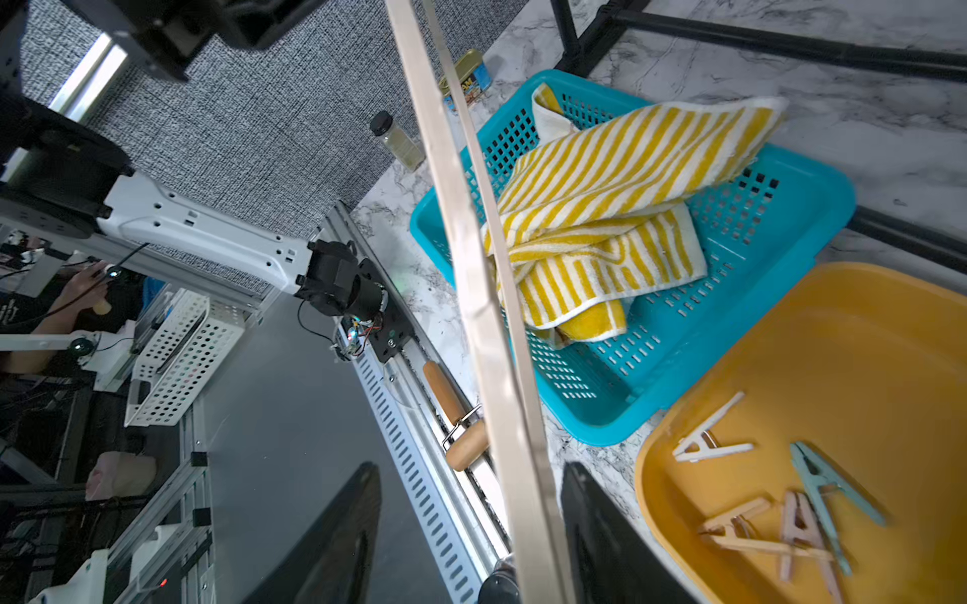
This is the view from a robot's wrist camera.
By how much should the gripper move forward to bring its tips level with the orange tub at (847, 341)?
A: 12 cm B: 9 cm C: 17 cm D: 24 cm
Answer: C
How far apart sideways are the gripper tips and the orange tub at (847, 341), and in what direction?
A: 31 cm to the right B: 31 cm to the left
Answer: A
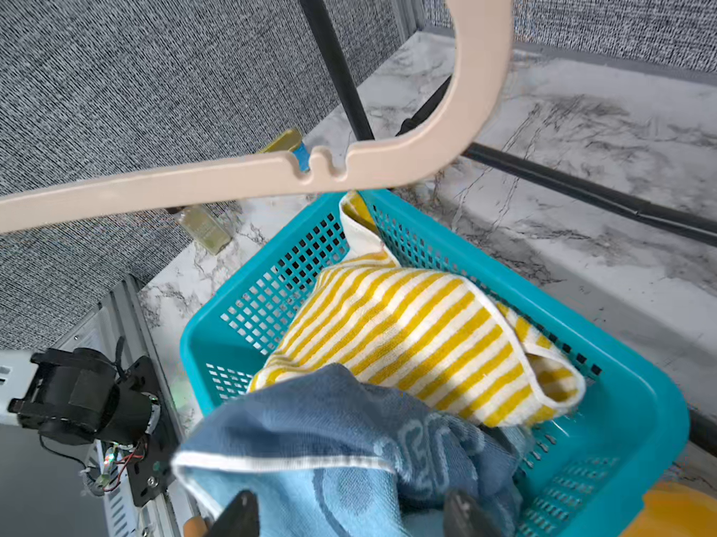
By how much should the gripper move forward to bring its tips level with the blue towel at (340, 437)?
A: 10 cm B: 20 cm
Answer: A
